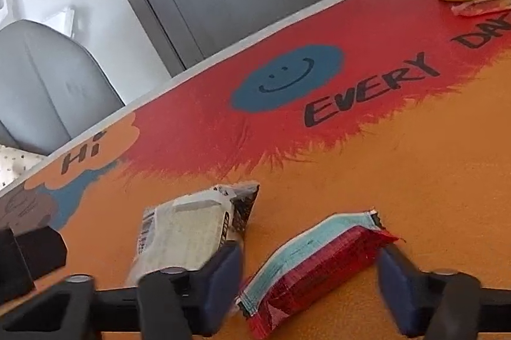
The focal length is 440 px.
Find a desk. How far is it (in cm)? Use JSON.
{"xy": [472, 182], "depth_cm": 18.6}
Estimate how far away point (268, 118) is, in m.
0.298
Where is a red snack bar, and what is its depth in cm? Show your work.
Location: (316, 273)
Edge pixels: (242, 313), (379, 218)
Apparent size = sqrt((379 - 242)**2 + (313 - 218)**2) = 167 px
Physical size ~ 6.7 cm
Depth = focal length * physical size / apparent size = 440 * 6.7 / 167 = 17.7 cm
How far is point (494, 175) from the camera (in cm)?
18.3
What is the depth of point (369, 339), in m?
0.147
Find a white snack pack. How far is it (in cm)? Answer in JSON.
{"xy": [190, 231], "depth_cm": 18.7}
